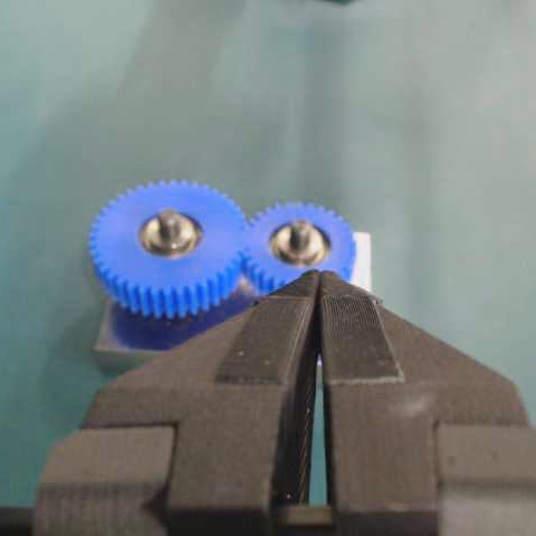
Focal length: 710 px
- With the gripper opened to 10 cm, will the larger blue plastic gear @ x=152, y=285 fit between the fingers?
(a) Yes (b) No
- a
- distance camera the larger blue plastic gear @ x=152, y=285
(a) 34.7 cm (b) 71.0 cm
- a
